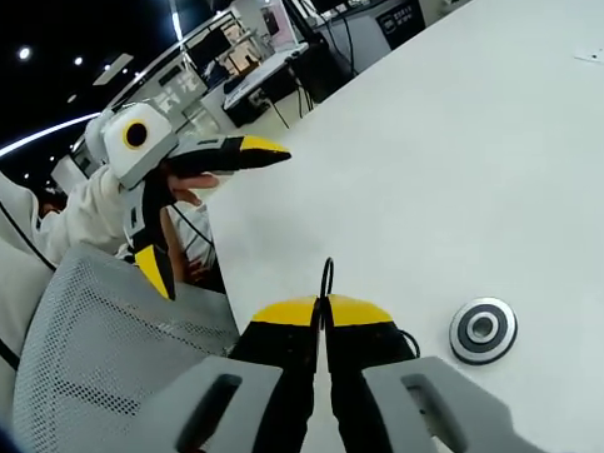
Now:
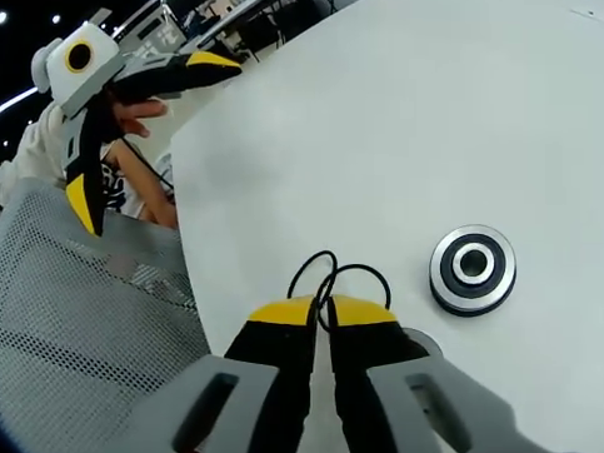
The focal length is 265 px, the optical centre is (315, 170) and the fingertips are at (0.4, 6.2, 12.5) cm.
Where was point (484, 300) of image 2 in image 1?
[491, 352]
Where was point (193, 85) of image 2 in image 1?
[246, 166]
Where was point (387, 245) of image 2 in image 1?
[412, 303]
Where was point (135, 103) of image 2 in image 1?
[190, 177]
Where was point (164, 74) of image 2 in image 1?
[219, 155]
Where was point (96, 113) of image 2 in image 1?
[153, 185]
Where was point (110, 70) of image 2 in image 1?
[165, 148]
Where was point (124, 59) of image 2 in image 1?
[177, 137]
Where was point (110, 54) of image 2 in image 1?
[164, 132]
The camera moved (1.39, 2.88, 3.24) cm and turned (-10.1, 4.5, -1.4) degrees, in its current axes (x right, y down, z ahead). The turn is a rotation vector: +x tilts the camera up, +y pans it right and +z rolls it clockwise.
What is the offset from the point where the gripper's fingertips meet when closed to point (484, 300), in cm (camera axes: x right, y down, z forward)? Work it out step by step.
In image 1: (491, 352)
Lens distortion: too large to triangulate
Depth by eye ≈ 8.5 cm
Right of the camera ≈ 7.1 cm
Down from the camera ≈ 5.4 cm
From the fingertips = (right, down, depth) - fingertips = (7.1, 5.4, 8.5) - (0.4, 6.2, 12.5) = (6.7, -0.8, -4.0) cm
If I closed now, would that point be between the fingertips? no
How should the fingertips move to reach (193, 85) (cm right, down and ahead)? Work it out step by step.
In image 1: (246, 166)
Lens distortion: too large to triangulate
Depth by eye ≈ 20.0 cm
Right of the camera ≈ -10.4 cm
Down from the camera ≈ -7.2 cm
From the fingertips = (right, down, depth) - fingertips = (-10.4, -7.2, 20.0) - (0.4, 6.2, 12.5) = (-10.8, -13.4, 7.5) cm
If I closed now, would that point be between the fingertips? no
